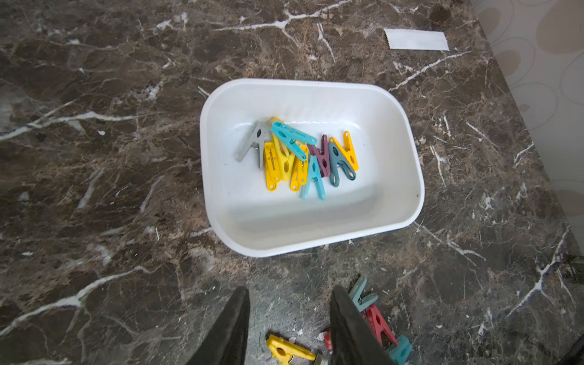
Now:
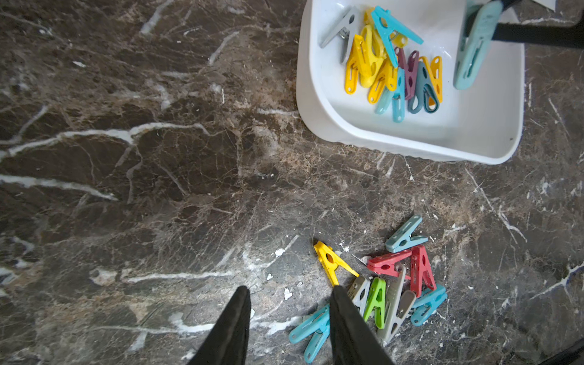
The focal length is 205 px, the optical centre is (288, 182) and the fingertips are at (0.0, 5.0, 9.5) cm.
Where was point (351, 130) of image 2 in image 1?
[257, 253]
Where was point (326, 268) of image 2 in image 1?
[280, 361]
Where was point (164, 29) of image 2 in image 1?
[98, 197]
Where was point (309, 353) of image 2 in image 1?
out of view
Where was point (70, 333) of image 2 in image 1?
out of view
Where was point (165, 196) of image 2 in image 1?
[115, 343]
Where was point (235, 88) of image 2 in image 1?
[168, 223]
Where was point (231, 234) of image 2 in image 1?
[183, 358]
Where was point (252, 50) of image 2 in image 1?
[178, 186]
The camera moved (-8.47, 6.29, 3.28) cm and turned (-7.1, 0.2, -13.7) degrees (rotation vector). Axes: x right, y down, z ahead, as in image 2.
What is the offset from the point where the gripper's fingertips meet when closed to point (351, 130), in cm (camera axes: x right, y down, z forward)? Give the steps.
In image 1: (257, 253)
Lens distortion: small
With the camera's turn undone = (257, 253) rotated by (7.1, -0.2, 13.7) degrees = (245, 217)
Parallax in x = 245 - 351 = -106 px
Pixels from centre = 245 - 288 = -43 px
Depth = (focal length · move right - pixels from centre · move ahead) / parallax = (205 · (-8.47) - (-43) · 3.28) / (-106) = (-1736.35 - (-141.04)) / (-106) = -1595.31 / (-106) = 15.1 cm
Right of the camera ≈ 4.6 cm
Down from the camera ≈ -3.6 cm
Offset = (right, down, depth) - fingertips = (4.6, -3.6, 15.1) - (0.0, 5.0, 9.5) = (4.6, -8.6, 5.6) cm
Would closing now pinch that exact spot? no
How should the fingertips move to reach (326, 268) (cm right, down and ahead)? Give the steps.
In image 1: (280, 361)
Lens distortion: small
With the camera's turn undone = (280, 361) rotated by (7.1, -0.2, 13.7) degrees = (244, 314)
Parallax in x = 244 - 326 = -82 px
Pixels from centre = 244 - 288 = -44 px
Depth = (focal length · move right - pixels from centre · move ahead) / parallax = (205 · (-8.47) - (-44) · 3.28) / (-82) = (-1736.35 - (-144.32)) / (-82) = -1592.03 / (-82) = 19.4 cm
Right of the camera ≈ 3.6 cm
Down from the camera ≈ 7.7 cm
Offset = (right, down, depth) - fingertips = (3.6, 7.7, 19.4) - (0.0, 5.0, 9.5) = (3.6, 2.7, 9.9) cm
Would closing now pinch that exact spot? no
